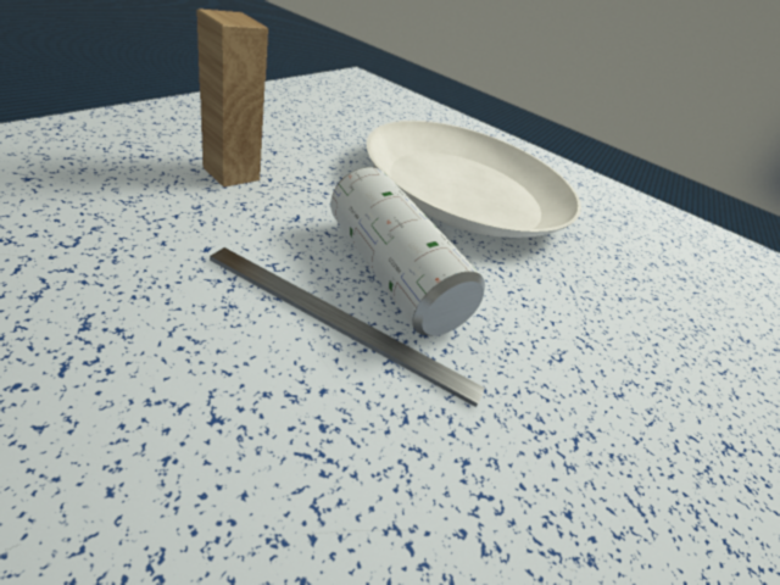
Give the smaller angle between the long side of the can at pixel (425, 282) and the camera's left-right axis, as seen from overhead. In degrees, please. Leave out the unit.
61

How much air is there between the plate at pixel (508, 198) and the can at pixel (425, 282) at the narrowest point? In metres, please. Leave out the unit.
0.016

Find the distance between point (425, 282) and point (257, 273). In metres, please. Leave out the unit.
0.112

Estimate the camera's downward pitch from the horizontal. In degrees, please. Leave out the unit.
39

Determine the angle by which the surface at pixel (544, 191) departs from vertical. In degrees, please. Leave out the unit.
53

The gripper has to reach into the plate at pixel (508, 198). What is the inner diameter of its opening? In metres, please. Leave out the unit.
0.214

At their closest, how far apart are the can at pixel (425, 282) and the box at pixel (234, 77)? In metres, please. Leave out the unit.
0.080

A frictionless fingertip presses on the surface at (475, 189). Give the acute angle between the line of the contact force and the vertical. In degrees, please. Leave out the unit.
0

